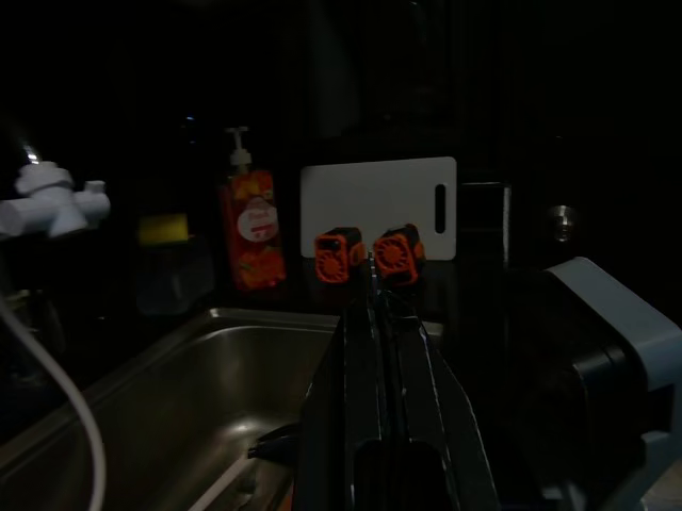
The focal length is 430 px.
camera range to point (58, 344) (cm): 46.8
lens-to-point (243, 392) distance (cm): 69.0
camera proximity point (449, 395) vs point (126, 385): point (449, 395)
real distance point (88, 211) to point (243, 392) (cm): 41.7
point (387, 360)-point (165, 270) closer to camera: point (387, 360)
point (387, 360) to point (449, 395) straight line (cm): 1.3
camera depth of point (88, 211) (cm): 37.4
